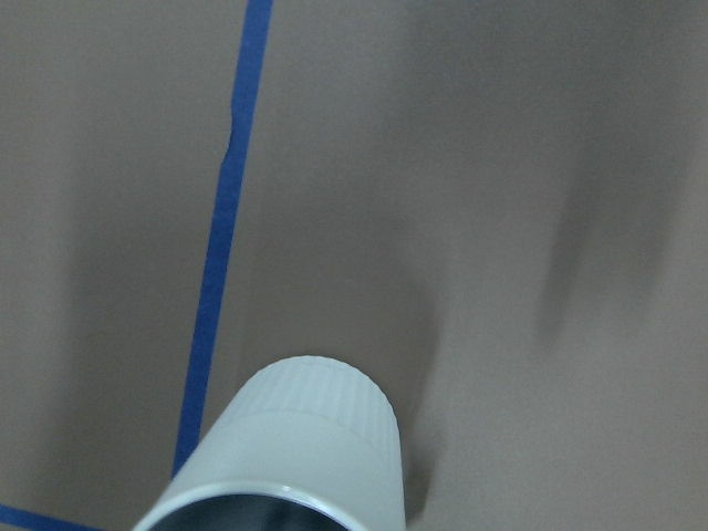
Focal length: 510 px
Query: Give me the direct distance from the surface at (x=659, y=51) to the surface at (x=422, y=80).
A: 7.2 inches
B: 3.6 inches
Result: B
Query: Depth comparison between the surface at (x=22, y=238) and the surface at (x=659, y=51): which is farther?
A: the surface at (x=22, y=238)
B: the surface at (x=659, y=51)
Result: A
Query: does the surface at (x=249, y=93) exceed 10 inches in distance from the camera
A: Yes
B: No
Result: B
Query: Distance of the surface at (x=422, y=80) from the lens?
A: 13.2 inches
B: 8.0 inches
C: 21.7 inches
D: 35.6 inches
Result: B
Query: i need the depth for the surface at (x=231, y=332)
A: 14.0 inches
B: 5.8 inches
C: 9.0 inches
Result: C
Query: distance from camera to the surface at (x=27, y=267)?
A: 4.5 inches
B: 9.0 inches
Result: B
